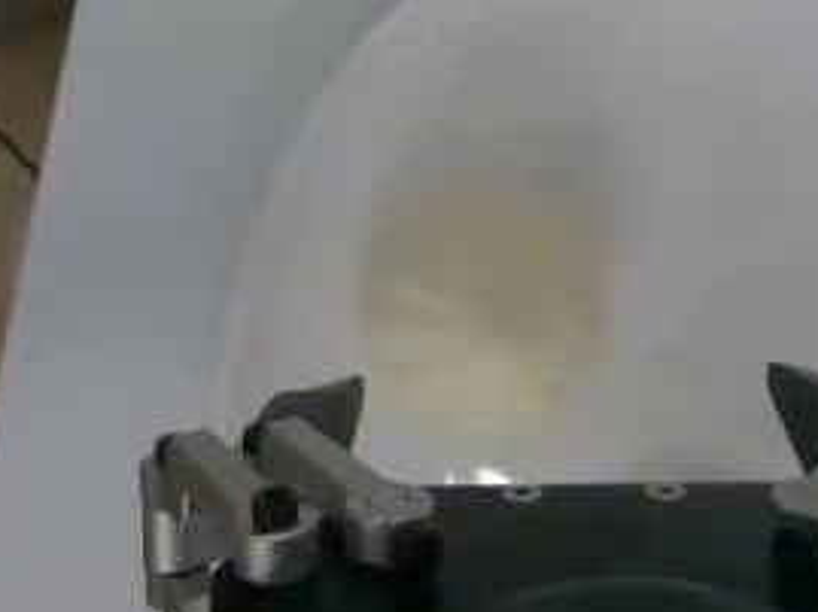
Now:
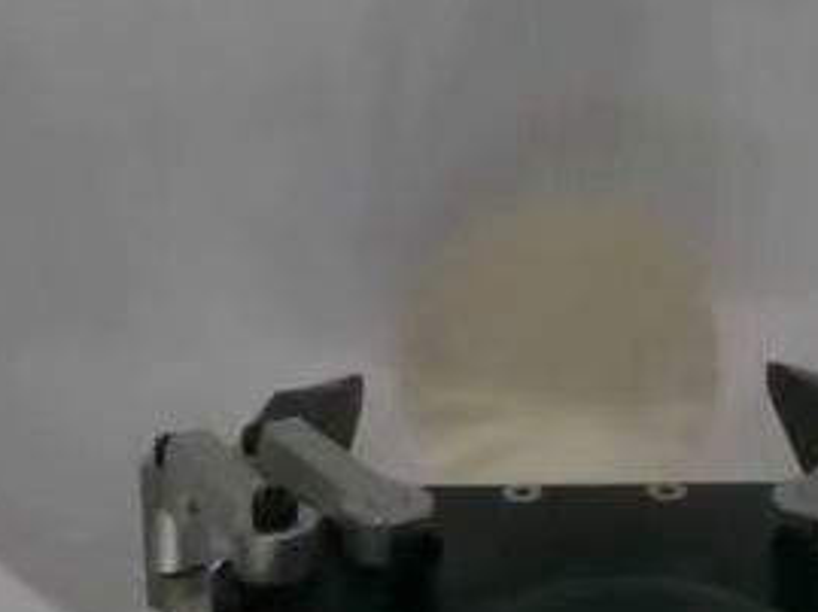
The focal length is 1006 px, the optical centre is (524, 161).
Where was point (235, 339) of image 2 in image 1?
hidden
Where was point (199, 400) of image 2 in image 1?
hidden
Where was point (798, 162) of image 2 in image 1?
out of view
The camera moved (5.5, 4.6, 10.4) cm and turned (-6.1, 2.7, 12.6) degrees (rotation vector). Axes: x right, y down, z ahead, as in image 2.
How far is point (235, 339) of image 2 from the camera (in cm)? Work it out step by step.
In image 1: hidden, so can't triangulate
Estimated depth ~ 23.4 cm
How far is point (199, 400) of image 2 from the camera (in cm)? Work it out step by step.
In image 1: hidden, so can't triangulate
Estimated depth ~ 23.2 cm
